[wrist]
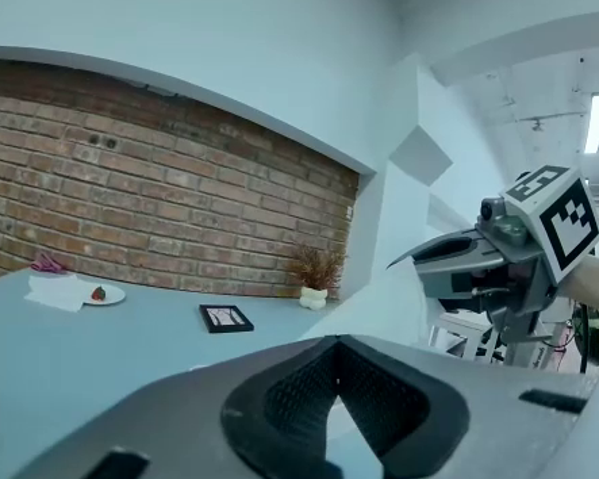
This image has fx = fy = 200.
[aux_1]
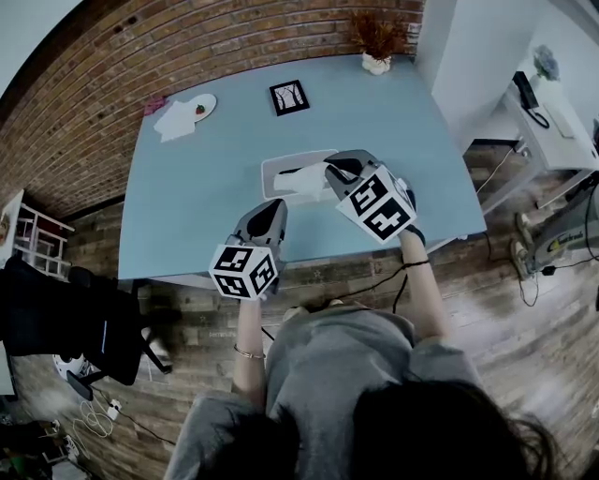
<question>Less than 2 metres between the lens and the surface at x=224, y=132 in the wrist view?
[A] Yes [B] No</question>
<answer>A</answer>
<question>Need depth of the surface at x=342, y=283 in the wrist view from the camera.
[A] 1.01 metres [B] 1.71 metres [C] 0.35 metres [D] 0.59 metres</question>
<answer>A</answer>
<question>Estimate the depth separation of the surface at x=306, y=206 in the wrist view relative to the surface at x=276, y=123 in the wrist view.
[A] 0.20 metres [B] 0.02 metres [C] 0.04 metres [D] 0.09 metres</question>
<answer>A</answer>
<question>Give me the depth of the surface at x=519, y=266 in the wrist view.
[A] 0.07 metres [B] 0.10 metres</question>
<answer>B</answer>
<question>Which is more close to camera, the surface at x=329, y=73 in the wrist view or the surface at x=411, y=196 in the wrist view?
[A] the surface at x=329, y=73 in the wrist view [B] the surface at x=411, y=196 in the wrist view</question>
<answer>A</answer>
